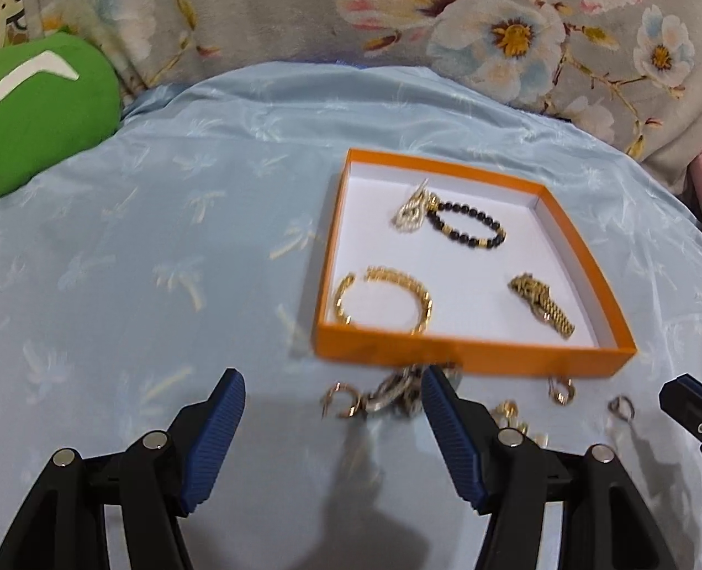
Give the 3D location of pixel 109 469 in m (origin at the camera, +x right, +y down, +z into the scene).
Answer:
(-0.061, 0.048, 0.061)

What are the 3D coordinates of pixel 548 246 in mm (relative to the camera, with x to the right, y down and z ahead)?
(185, -36, 278)

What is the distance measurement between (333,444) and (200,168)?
0.293 meters

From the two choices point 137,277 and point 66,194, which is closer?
point 137,277

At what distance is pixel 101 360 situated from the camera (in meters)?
0.151

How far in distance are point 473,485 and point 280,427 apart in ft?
0.339

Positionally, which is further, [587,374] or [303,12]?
[303,12]

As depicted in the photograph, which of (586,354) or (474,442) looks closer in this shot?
(474,442)

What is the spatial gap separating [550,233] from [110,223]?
40.7cm

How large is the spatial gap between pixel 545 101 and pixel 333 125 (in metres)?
0.385

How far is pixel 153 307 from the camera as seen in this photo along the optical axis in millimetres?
185

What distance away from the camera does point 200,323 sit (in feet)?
0.597

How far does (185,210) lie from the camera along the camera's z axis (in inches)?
10.22

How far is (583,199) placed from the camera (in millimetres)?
346

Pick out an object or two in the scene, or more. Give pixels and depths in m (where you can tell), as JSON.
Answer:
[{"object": "floral blanket", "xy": [386, 6], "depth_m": 0.346}, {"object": "silver watch", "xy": [389, 393], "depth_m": 0.156}, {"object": "silver ring", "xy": [621, 408]}, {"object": "gold watch", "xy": [543, 304], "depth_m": 0.214}, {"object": "orange box", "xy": [470, 351], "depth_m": 0.163}, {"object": "gold hoop", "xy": [563, 390]}]

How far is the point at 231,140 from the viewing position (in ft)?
1.165

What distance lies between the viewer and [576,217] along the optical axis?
0.322 meters

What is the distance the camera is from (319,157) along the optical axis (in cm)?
34.5
